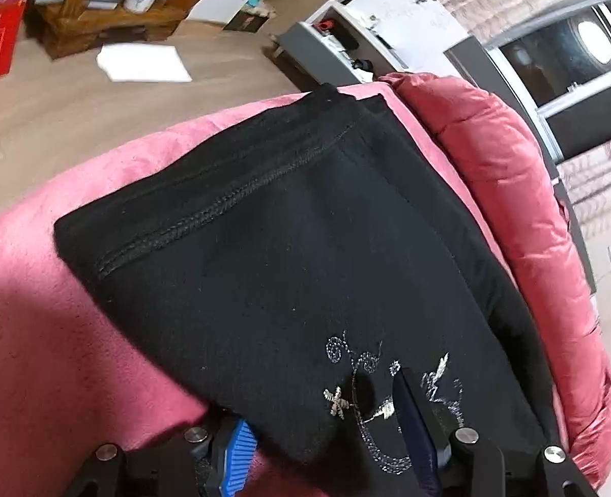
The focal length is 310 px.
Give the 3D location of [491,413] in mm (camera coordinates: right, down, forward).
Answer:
(143, 123, 184)

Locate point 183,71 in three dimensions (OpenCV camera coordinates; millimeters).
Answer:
(-430, -627, 906)

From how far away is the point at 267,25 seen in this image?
1.503 meters

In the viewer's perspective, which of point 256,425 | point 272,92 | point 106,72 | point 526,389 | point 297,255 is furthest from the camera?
point 272,92

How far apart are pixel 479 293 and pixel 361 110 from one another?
186 millimetres

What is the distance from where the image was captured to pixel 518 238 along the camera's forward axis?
0.542 meters

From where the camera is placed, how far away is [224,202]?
12.6 centimetres

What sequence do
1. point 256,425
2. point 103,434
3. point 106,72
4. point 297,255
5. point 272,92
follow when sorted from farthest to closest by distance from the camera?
point 272,92, point 106,72, point 297,255, point 256,425, point 103,434

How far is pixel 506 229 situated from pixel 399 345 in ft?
1.827

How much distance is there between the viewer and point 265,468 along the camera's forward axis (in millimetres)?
87

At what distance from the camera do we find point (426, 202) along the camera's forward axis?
0.753 feet

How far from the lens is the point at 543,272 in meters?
0.534

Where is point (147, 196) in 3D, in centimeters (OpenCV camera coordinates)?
(-6.1, -2.1, 10.8)

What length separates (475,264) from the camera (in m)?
0.244

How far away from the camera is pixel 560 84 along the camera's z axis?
125.1 cm

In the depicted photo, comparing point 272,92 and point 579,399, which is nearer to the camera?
point 579,399

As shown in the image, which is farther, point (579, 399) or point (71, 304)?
point (579, 399)

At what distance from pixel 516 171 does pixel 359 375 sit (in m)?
0.581

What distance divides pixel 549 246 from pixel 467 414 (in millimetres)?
565

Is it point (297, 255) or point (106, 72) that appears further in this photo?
point (106, 72)

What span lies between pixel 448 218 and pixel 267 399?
0.209 metres

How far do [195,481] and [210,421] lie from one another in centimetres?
3.0

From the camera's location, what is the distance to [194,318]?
3.75 inches
